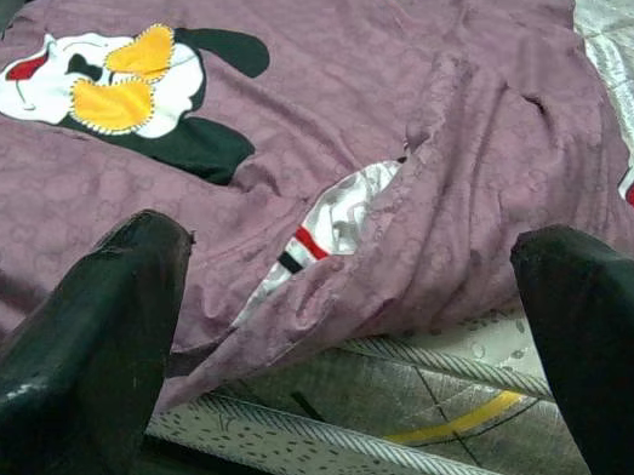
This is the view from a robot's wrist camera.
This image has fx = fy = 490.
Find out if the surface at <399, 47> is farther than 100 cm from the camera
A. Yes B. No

B

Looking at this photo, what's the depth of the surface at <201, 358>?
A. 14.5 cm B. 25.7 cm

B

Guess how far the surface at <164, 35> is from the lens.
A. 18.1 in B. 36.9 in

A

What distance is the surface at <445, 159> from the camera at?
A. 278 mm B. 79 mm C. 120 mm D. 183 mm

A

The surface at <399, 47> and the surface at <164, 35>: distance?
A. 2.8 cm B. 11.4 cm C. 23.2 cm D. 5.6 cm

C

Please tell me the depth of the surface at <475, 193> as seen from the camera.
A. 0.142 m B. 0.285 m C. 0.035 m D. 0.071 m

B

